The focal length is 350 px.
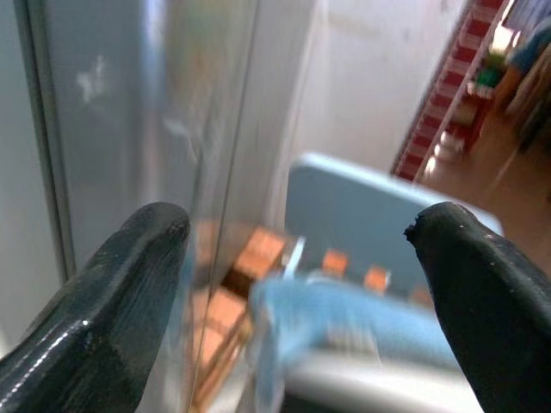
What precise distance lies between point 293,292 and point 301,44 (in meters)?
0.683

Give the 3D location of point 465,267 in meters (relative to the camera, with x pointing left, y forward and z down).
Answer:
(-0.042, 0.078, 0.015)

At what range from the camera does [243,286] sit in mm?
920

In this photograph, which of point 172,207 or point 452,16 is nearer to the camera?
point 172,207

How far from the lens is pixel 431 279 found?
0.092 metres

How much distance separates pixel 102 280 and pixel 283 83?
818 millimetres

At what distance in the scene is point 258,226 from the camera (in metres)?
1.041

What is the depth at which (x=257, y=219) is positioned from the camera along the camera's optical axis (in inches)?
39.64

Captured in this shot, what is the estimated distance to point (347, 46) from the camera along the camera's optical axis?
829 millimetres

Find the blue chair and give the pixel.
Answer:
[379,215]

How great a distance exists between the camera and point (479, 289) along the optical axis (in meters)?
0.073

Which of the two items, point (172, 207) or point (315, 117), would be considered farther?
point (315, 117)

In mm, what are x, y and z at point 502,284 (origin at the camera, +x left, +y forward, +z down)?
(-44, 67, 16)

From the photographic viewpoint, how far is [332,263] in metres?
0.701

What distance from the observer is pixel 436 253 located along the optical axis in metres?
0.090

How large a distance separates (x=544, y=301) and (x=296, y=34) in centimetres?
83.7

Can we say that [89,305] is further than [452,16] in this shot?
No

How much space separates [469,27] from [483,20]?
2.6cm
